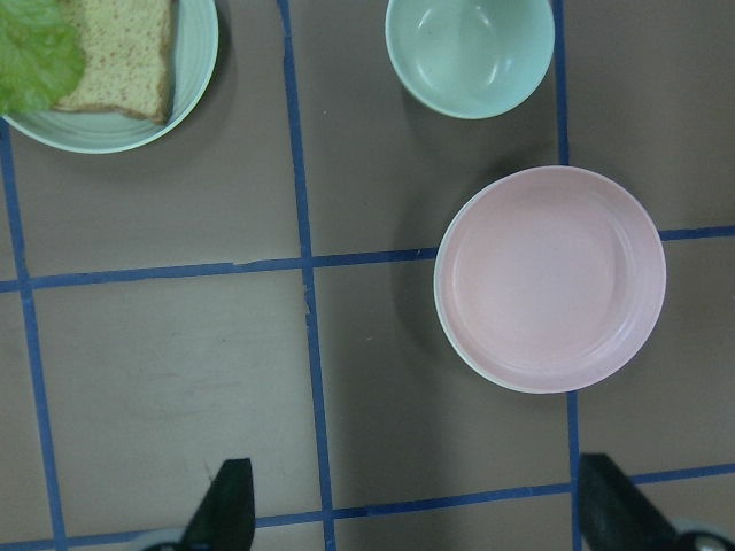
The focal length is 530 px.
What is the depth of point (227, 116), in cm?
46.1
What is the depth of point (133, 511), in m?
0.486
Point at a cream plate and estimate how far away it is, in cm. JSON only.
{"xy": [83, 132], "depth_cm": 44.3}
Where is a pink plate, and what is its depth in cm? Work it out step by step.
Location: (549, 274)
Edges: (434, 279), (665, 279)
Size in the image = 665 − 434 = 231 px
True size ≈ 20.8 cm
Depth = focal length × true size / size in the image = 530 × 20.8 / 231 = 47.7 cm
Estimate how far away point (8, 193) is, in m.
0.451
